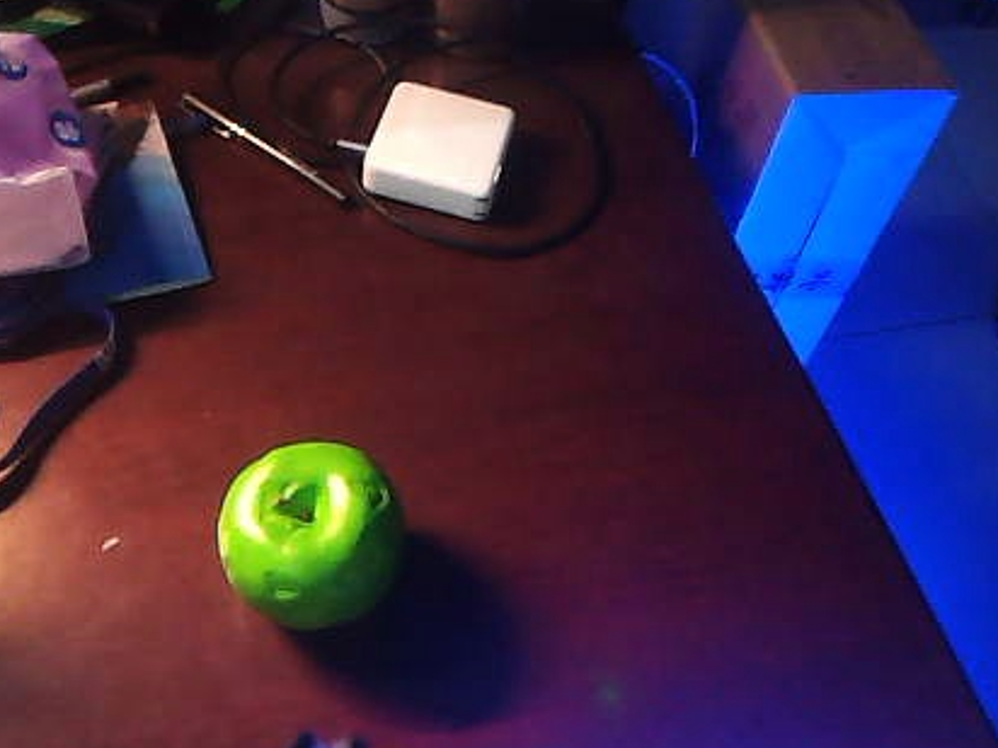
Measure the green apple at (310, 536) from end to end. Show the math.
Real span ~ 8.0 cm
Opposite edges: (310, 441), (310, 628)
Span in the image = 628 - 441 = 187 px
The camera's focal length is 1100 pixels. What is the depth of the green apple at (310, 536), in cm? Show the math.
Distance from the camera = focal length * real span / span in the image = 1100 * 8.0 / 187 = 47.1 cm
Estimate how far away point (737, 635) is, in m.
0.52
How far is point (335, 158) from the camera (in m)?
0.69
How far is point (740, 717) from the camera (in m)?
0.50
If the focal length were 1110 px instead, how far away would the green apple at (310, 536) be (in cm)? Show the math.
Distance from the camera = focal length * real span / span in the image = 1110 * 8.0 / 187 = 47.5 cm
